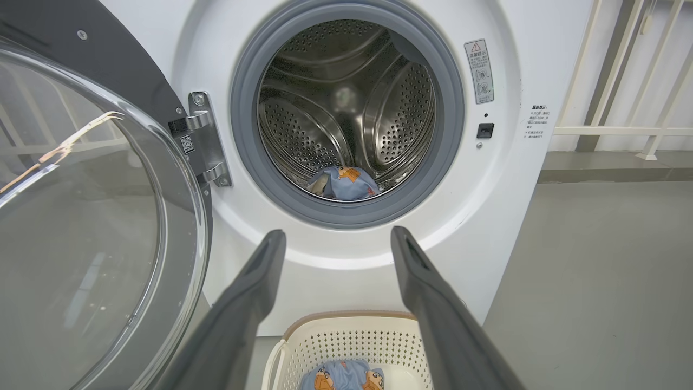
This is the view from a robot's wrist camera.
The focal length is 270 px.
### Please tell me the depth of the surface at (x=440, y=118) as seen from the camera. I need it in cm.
36.4 cm

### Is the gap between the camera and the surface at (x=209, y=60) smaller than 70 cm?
yes

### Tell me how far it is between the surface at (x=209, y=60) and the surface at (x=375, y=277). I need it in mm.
411 mm

